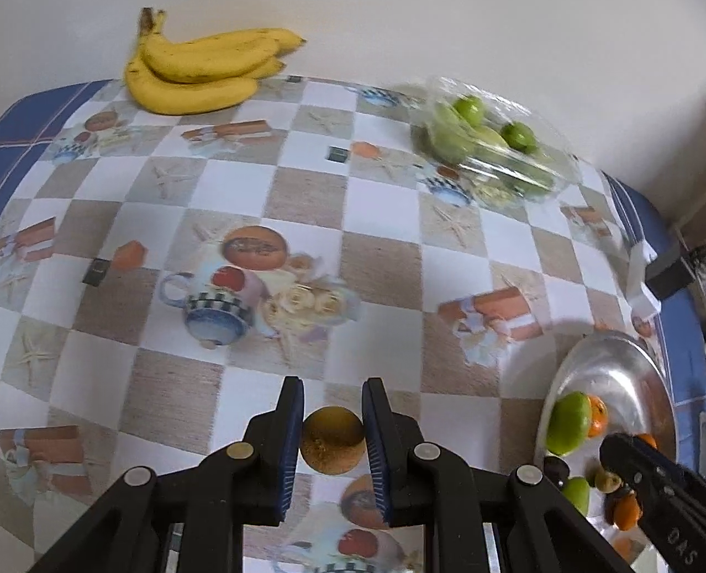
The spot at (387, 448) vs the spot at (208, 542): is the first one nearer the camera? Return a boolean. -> False
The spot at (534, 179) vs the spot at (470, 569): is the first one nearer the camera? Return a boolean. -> False
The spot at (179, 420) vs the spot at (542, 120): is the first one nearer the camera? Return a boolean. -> True
